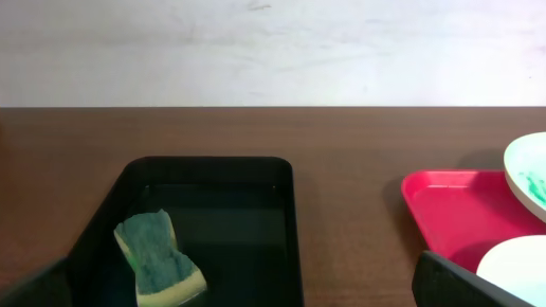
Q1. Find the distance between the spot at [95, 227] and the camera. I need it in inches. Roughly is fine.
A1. I'd estimate 12 in.

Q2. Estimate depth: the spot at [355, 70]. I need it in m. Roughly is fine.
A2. Depth: 0.58 m.

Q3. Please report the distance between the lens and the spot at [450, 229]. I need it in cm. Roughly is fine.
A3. Looks like 35 cm.

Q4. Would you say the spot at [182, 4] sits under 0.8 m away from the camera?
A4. Yes

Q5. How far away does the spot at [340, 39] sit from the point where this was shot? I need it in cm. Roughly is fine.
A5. Estimated at 56 cm.

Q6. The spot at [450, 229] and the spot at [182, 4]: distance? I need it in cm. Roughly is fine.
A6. It's about 48 cm.

